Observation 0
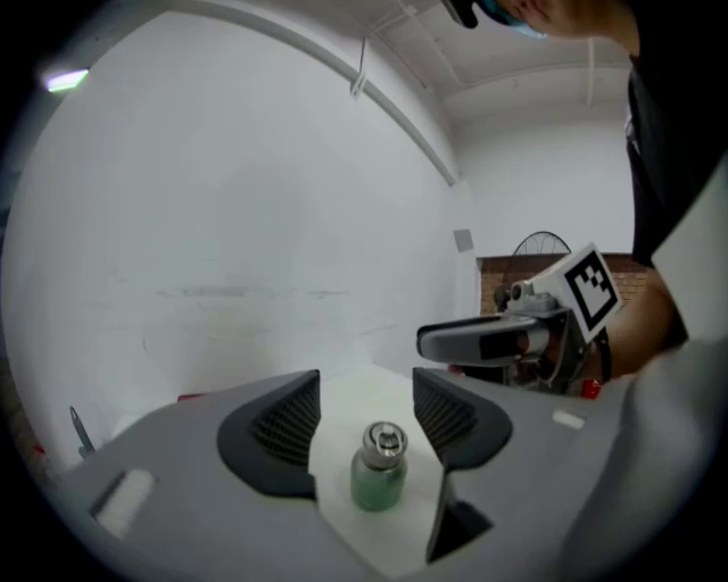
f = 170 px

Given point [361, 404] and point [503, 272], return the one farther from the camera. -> Point [503, 272]
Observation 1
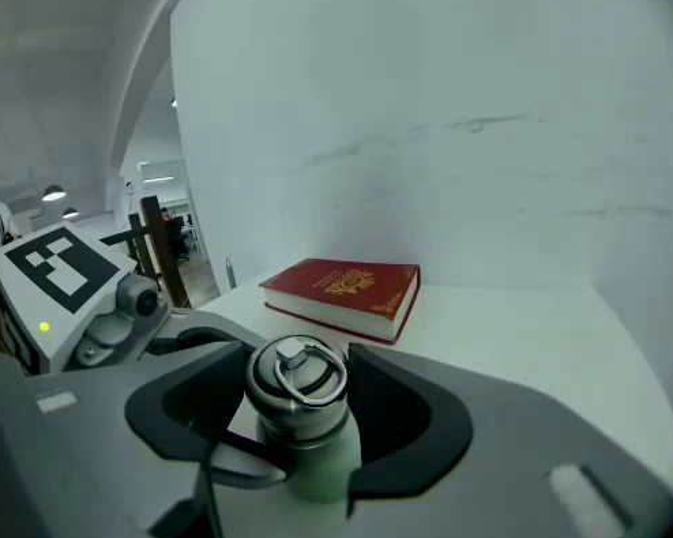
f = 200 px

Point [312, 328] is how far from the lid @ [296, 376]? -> 0.254 metres
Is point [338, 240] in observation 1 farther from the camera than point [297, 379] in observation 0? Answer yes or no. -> Yes
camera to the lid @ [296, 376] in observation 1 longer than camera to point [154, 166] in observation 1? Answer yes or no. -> No
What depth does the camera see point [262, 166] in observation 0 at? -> 0.359 metres
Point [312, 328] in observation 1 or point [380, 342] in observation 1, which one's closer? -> Point [380, 342] in observation 1
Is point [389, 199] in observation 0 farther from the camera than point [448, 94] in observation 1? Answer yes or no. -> Yes
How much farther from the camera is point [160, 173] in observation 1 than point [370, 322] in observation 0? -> 2.529 metres
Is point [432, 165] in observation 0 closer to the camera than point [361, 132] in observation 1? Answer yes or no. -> No
